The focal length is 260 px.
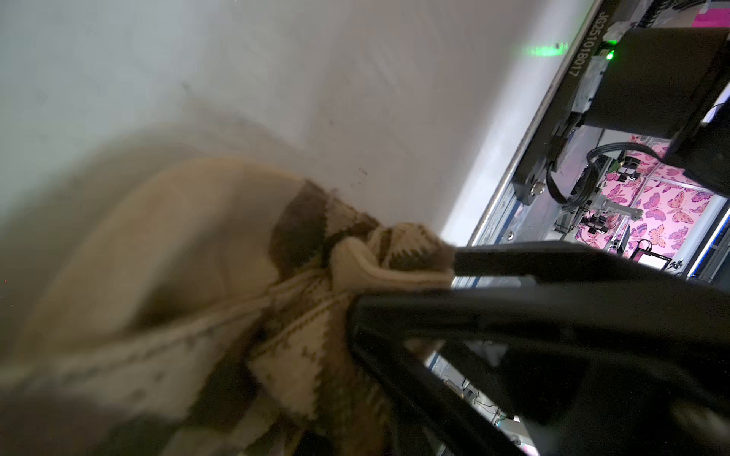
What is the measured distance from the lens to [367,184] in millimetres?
80

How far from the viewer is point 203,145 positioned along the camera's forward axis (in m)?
0.045

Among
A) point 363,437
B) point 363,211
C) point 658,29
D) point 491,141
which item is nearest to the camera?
point 363,437

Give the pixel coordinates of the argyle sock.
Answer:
(197, 276)

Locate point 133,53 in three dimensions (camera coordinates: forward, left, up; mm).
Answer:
(35, 31, 22)

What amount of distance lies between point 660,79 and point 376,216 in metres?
0.211

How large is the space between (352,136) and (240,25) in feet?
0.106

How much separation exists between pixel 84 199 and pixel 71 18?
22mm

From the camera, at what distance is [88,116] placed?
3.4 cm

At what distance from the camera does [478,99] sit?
0.107 metres

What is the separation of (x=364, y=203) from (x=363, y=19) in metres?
0.044

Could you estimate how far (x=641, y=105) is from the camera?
169mm

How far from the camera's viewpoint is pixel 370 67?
6.2 centimetres

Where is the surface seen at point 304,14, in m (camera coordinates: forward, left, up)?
(0.047, 0.011, 0.037)

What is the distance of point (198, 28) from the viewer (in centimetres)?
3.8

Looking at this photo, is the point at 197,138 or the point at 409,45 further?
the point at 409,45

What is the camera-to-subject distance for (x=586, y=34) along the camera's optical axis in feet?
0.567

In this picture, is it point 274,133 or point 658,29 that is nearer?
point 274,133
